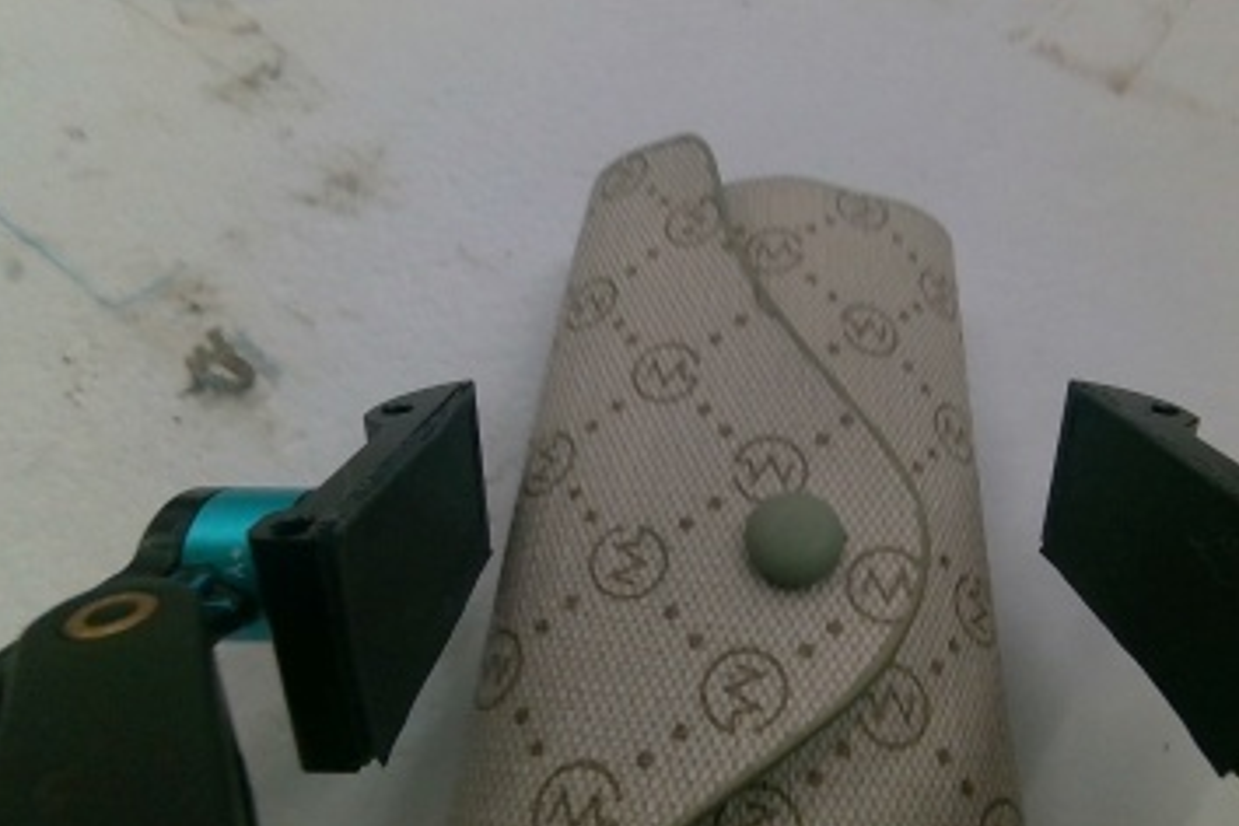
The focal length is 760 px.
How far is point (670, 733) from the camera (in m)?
0.075
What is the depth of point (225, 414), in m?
0.118
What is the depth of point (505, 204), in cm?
14.5
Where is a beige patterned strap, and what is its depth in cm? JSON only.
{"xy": [712, 705], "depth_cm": 7.6}
